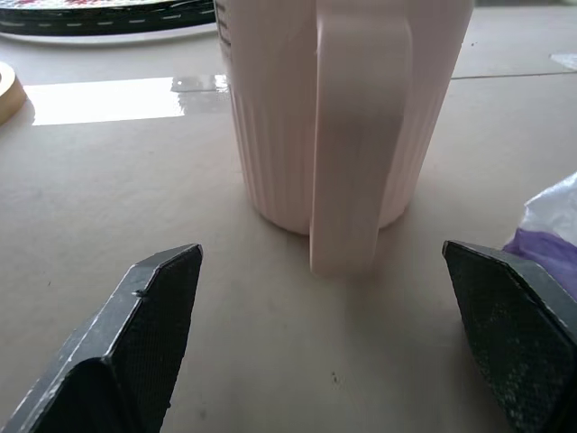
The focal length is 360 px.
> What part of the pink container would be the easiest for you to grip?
Its vertical handle
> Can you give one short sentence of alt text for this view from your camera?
Two dark gripper fingers are open in front of a pale pink container with a handle on a light-coloured surface.
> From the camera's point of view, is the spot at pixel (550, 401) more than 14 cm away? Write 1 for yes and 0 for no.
0
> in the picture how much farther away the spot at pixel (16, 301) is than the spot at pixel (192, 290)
It's 3.0 cm deeper.
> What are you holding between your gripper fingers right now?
Nothing
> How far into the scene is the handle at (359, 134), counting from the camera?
Depth: 7.3 cm.
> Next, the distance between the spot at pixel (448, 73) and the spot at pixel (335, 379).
About 9.2 cm.
